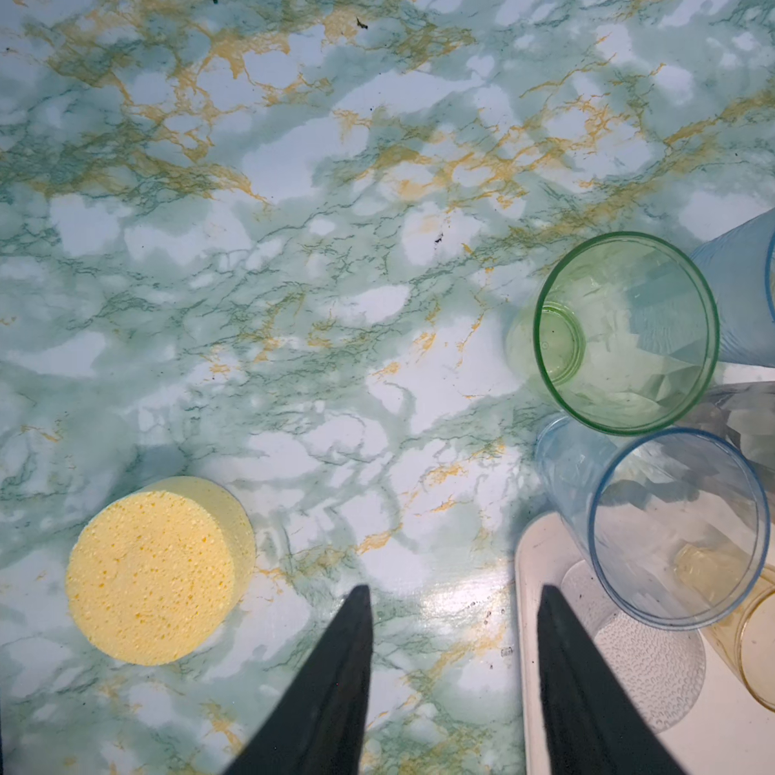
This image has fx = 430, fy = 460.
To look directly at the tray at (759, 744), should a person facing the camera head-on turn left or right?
left
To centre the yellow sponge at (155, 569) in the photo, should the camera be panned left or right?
left
